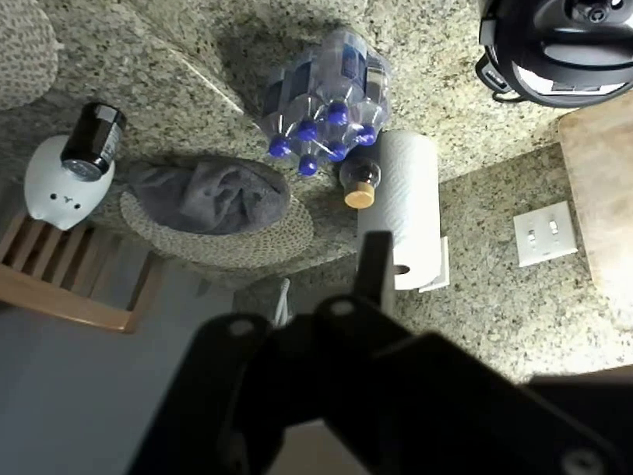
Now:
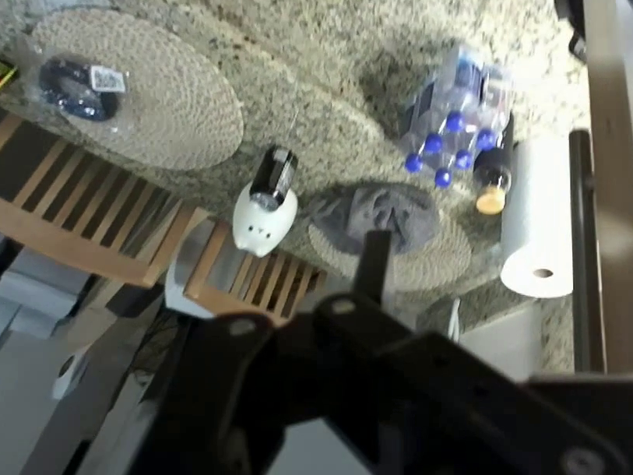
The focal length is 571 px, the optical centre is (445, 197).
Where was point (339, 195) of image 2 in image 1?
[174, 166]
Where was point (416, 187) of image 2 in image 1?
[269, 167]
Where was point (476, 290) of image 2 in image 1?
[309, 271]
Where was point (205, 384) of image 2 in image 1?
on the gripper
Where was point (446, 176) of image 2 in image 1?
[312, 164]
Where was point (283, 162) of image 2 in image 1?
[109, 123]
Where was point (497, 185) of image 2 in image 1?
[368, 181]
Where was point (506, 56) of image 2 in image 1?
[390, 49]
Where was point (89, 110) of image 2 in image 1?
out of view
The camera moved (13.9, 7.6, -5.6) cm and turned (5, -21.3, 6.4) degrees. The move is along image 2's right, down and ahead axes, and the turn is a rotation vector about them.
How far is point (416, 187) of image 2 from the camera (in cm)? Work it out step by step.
Same point in image 1: (269, 167)
Lens distortion: small
Without the rotation = (269, 167) rotated by (-5, 21.3, -6.4) degrees = (487, 225)
Shift in x = 487 - 416 = 71 px
Pixels from centre = 487 - 445 = 42 px
Depth = (focal length · move right - pixels from centre · move ahead) / shift = (571 · 13.9 - 42 · (-5.6)) / 71 = (7936.9 - (-235.2)) / 71 = 8172.1 / 71 = 115.1 cm
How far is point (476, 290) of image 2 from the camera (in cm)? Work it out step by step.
Same point in image 1: (309, 271)
Lens distortion: small
Without the rotation = (309, 271) rotated by (-5, 21.3, -6.4) degrees = (535, 324)
Shift in x = 535 - 476 = 59 px
Pixels from centre = 535 - 445 = 90 px
Depth = (focal length · move right - pixels from centre · move ahead) / shift = (571 · 13.9 - 90 · (-5.6)) / 59 = (7936.9 - (-504)) / 59 = 8440.9 / 59 = 143.1 cm
